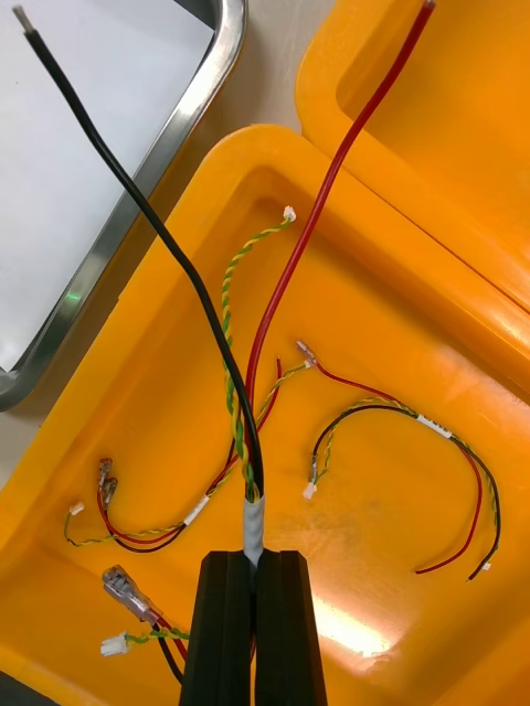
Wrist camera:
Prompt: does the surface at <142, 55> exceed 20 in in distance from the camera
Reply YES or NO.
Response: NO

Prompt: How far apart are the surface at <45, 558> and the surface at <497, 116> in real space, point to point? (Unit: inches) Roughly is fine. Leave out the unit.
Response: 15

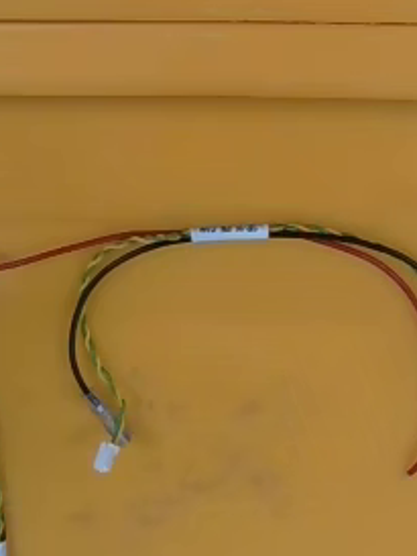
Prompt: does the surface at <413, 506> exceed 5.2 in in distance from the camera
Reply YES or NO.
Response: YES

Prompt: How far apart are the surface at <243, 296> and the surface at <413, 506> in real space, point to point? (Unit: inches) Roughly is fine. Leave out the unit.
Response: 4

